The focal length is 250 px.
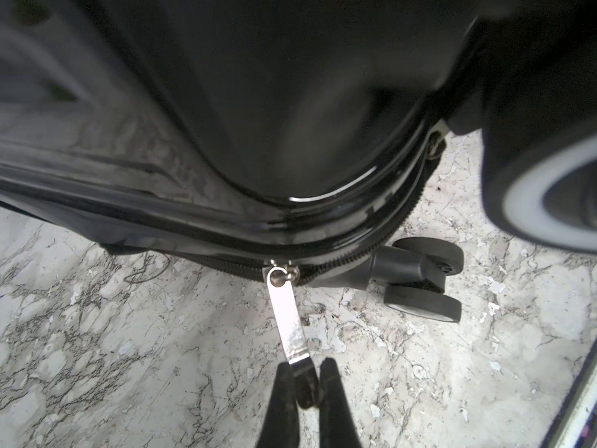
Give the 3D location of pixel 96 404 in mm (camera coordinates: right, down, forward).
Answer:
(-186, 156, 228)

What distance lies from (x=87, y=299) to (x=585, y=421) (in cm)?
44.3

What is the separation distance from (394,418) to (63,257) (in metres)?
0.367

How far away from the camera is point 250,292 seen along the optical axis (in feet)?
0.786

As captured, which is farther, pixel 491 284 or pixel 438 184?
pixel 438 184

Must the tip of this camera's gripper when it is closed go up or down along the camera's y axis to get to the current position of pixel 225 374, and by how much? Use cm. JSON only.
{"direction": "down", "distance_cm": 7.3}

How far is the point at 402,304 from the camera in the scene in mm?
190

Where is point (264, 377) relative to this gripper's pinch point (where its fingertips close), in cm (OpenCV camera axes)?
(-2.9, 7.3, 12.1)

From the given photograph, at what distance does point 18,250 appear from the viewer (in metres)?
0.291

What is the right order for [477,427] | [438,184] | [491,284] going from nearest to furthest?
1. [477,427]
2. [491,284]
3. [438,184]

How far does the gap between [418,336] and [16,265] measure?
43.2cm

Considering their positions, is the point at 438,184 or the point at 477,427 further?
the point at 438,184

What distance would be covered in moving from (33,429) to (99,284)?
0.128 metres

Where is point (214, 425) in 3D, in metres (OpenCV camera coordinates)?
(-0.071, 0.160, 0.210)

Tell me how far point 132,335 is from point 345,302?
0.686 feet

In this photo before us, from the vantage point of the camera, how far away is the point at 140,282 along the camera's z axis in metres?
0.259

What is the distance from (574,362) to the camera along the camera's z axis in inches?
7.55

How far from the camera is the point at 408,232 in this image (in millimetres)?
238

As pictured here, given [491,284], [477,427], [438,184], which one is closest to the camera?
[477,427]

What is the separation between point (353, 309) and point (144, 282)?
0.696 ft

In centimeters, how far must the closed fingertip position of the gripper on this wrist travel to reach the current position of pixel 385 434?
15.8

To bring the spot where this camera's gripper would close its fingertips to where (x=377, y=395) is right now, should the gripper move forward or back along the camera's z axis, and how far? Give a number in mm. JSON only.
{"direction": "forward", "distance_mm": 108}

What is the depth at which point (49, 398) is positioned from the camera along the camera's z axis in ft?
0.771

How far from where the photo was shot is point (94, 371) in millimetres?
238

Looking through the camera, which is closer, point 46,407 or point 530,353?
point 530,353

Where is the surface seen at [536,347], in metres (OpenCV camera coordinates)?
(0.189, 0.092, 0.198)

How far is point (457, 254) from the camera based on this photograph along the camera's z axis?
201 millimetres
